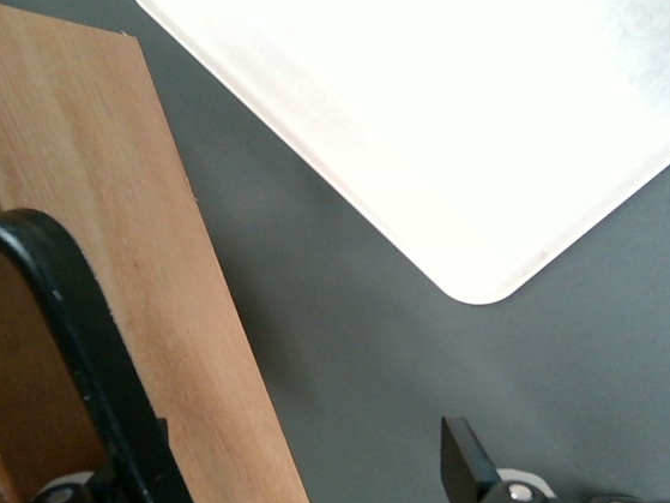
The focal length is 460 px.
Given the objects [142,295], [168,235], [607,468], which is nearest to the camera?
[142,295]

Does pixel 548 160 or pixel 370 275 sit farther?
pixel 370 275

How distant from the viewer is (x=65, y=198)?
148 mm

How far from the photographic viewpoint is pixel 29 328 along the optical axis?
12.8 cm

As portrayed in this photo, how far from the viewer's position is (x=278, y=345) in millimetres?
420

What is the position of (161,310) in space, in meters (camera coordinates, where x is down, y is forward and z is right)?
(0.022, 0.173, -0.066)

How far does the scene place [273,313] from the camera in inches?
16.19

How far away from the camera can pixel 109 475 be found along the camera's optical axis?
4.18 inches

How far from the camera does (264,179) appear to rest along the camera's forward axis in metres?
0.375

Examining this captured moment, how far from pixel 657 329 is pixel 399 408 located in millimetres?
203

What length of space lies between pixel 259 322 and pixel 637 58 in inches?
13.24

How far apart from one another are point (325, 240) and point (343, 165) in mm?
63

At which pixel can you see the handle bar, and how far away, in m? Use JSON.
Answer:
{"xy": [85, 352], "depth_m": 0.097}

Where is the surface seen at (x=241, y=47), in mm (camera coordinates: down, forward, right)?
(-151, 346, -70)

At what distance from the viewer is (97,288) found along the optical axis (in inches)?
4.13

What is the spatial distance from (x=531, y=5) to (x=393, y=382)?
0.291 m

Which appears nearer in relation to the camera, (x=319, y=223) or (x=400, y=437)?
(x=319, y=223)

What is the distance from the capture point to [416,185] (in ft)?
1.099
